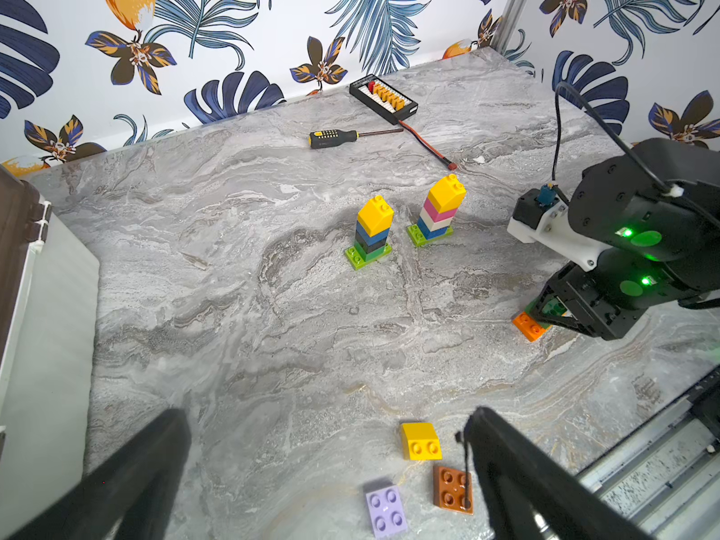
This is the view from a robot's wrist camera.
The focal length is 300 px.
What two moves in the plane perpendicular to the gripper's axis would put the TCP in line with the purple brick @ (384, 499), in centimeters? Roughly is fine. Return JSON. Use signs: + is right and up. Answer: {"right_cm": 5, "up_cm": -24}
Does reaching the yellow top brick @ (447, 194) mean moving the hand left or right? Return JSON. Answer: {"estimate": "right"}
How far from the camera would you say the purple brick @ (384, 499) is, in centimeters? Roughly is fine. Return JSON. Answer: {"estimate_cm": 29}
